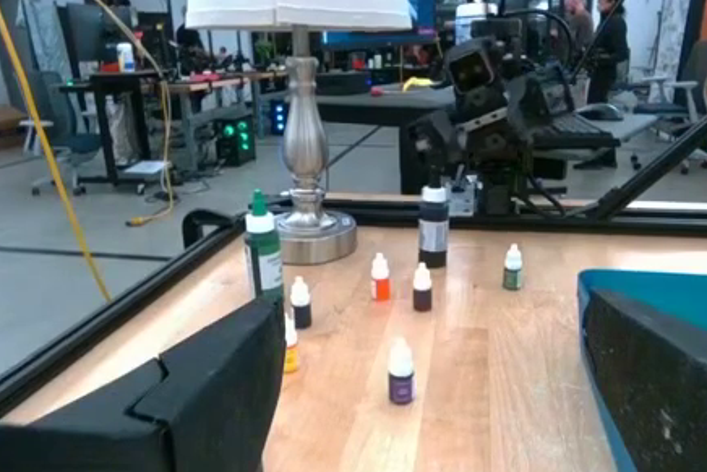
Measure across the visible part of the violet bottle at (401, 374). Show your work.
Actual size ≈ 4.8 cm
Edge pixels: (401, 339), (401, 404)
Size in pixels = 404 - 339 = 65 px
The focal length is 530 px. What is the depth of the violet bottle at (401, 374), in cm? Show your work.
Distance = focal length · actual size / size in pixels = 530 · 4.8 / 65 = 39.1 cm
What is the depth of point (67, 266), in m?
2.79
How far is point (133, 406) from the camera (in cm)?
6.1
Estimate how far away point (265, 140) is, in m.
5.63
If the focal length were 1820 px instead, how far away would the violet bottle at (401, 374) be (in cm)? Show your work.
Distance = focal length · actual size / size in pixels = 1820 · 4.8 / 65 = 134.4 cm
